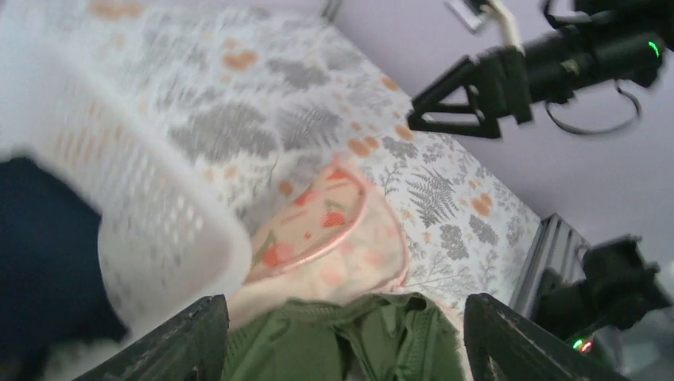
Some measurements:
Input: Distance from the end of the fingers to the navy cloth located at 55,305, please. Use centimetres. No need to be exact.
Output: About 21 centimetres
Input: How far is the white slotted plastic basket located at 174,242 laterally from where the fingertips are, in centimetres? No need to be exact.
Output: Left 12 centimetres
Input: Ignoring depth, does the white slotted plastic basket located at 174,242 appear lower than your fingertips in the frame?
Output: No
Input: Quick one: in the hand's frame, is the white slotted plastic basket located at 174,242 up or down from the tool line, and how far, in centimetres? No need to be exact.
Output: Down 7 centimetres
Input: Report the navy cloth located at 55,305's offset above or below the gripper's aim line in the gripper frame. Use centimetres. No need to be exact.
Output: Down 8 centimetres
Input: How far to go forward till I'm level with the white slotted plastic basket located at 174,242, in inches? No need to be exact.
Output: About 5 inches
